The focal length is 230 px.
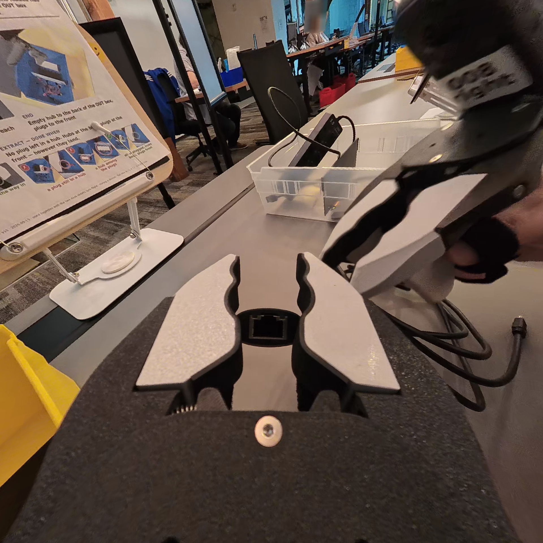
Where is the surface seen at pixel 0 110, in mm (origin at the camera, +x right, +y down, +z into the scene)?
(-314, -187, 264)

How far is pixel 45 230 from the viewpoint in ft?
0.90

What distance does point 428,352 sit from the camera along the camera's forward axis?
0.681ft

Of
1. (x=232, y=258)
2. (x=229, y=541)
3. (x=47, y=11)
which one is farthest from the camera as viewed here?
(x=47, y=11)

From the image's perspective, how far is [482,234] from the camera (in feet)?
0.41

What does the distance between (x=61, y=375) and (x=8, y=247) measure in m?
0.15

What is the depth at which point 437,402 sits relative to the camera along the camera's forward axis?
5.9 centimetres

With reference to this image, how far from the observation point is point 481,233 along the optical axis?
12.3 centimetres

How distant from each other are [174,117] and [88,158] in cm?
332.5

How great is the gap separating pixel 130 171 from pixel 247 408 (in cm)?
37.1

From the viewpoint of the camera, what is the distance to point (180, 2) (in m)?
0.71

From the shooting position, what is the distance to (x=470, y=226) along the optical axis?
0.11m

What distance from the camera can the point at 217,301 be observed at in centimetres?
9.1

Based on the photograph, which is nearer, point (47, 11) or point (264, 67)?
point (47, 11)

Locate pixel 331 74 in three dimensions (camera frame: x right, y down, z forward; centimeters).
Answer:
(111.8, -367.7, 425.9)

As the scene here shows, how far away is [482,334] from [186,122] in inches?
139.82

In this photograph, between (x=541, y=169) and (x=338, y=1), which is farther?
(x=338, y=1)

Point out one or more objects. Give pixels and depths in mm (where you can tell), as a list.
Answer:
- black cable coil (440, 337)
- clear plastic box (294, 188)
- dark grey hub (268, 327): 94 mm
- instruction sheet stand (73, 132): 310 mm
- loose connector (518, 325): 220 mm
